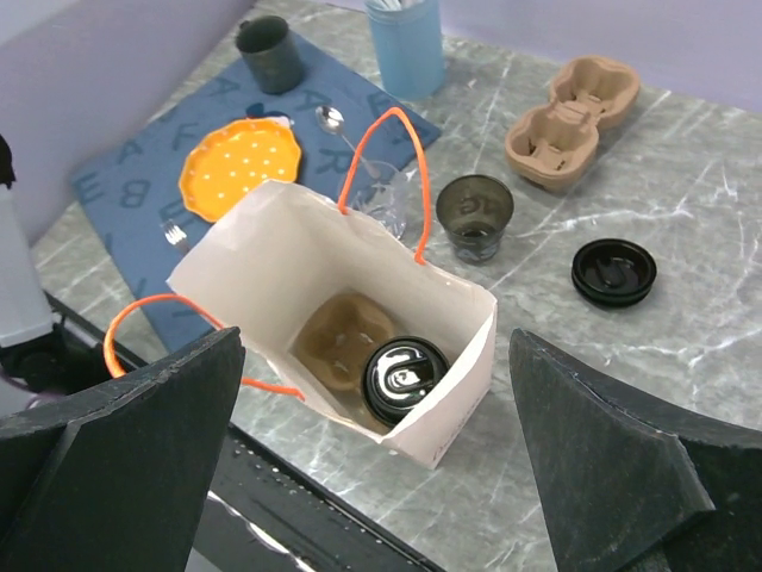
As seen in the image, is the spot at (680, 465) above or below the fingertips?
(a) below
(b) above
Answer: a
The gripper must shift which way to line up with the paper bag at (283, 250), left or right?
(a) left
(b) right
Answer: a
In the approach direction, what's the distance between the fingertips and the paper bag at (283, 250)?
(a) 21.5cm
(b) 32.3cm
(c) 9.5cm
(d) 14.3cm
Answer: a
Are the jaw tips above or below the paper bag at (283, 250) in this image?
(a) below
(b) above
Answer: a
